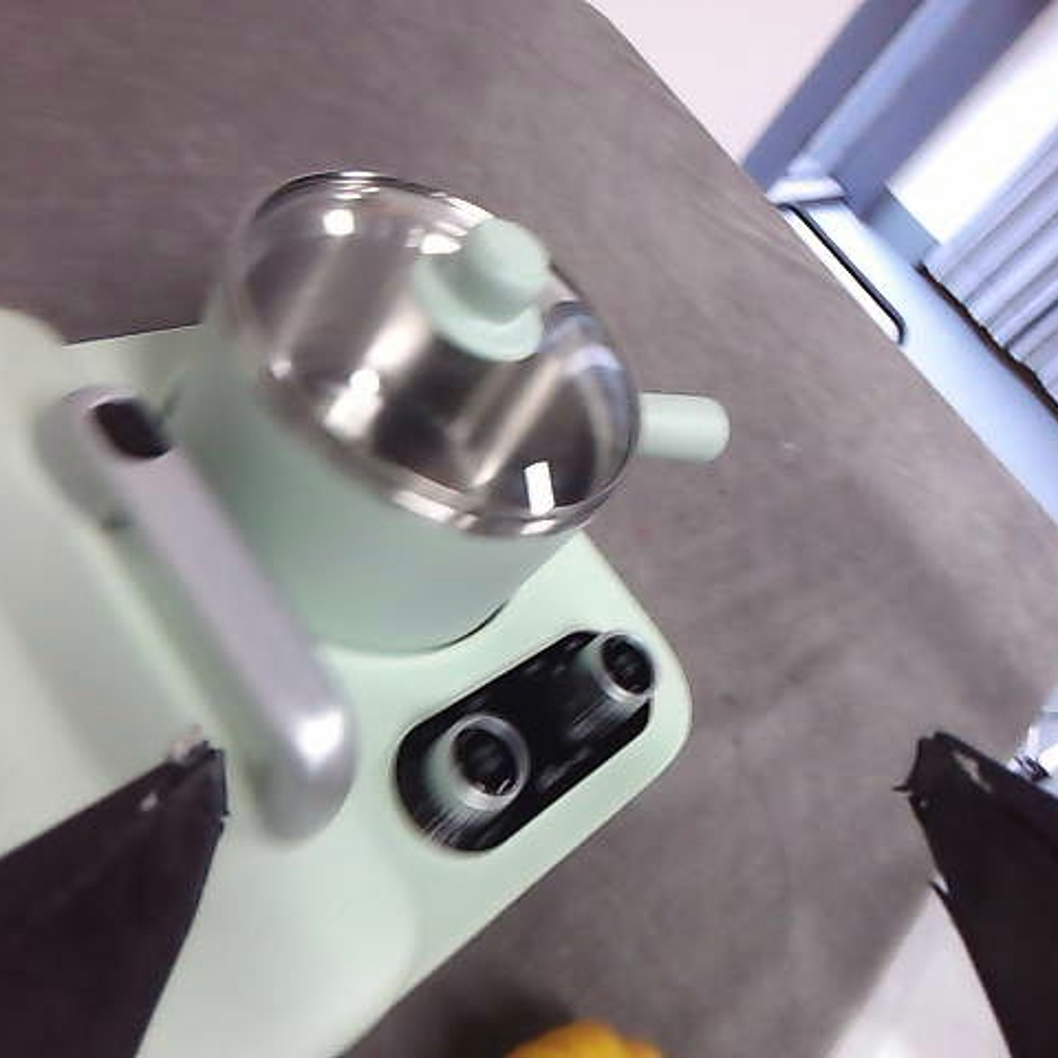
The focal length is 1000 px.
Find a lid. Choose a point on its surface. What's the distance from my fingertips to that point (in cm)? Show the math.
Where the fingertips would meet: at (580, 769), depth: about 12.3 cm
Lid: at (424, 355), depth: about 34.9 cm
Ahead = object depth - fingertip depth = 34.9 - 12.3 = 22.6 cm
Right of the fingertips: about -5.3 cm
Down from the fingertips: about -9.0 cm
Straight-line distance = sqrt(ahead^2 + right^2 + down^2) = sqrt(22.6^2 + (-5.3)^2 + (-9.0)^2) = 24.9 cm
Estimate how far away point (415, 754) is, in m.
0.351
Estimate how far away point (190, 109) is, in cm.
58.6
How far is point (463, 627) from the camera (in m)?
0.391
